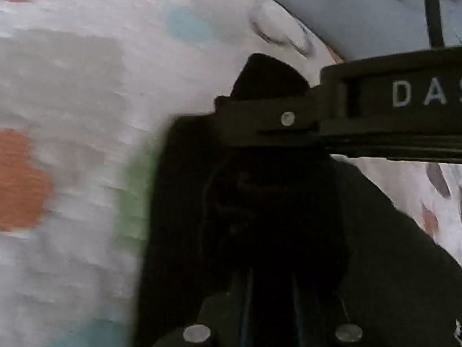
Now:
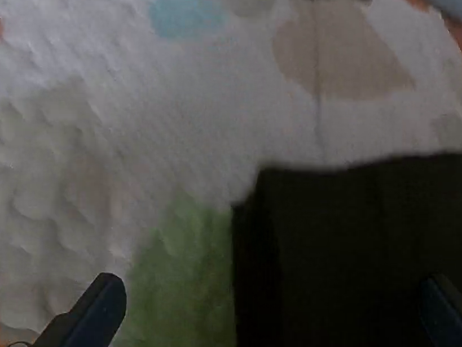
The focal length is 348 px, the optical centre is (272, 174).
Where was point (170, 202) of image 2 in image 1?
[161, 127]
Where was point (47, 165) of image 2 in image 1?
[90, 80]
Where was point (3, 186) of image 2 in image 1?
[58, 81]
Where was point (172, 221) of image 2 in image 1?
[160, 138]
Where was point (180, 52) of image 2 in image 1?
[181, 49]
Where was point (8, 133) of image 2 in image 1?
[67, 53]
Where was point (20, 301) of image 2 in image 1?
[53, 147]
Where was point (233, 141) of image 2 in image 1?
[204, 109]
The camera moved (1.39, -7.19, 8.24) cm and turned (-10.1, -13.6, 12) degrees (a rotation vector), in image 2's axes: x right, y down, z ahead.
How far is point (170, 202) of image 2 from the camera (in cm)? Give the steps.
Same point in image 1: (161, 127)
Lens distortion: too large to triangulate
Depth by eye ≈ 14.4 cm
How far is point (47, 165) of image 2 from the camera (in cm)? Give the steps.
Same point in image 1: (90, 80)
Lens distortion: too large to triangulate
Depth by eye ≈ 12.9 cm
